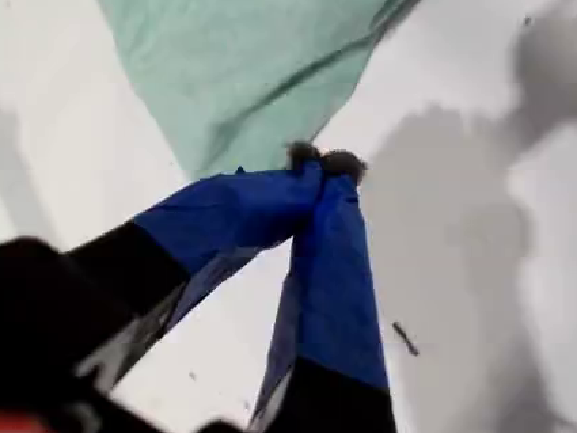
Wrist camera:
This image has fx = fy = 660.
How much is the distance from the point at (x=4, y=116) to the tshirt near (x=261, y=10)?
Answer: approx 19.2 cm
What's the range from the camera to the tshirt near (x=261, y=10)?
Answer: It's 30.1 cm away.
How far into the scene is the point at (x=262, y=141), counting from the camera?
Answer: Maybe 31.5 cm.
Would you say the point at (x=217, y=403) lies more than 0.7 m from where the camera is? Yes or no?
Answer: No.
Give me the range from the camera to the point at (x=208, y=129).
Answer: Depth: 33.1 cm.
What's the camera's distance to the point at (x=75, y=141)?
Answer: That's 37.7 cm.
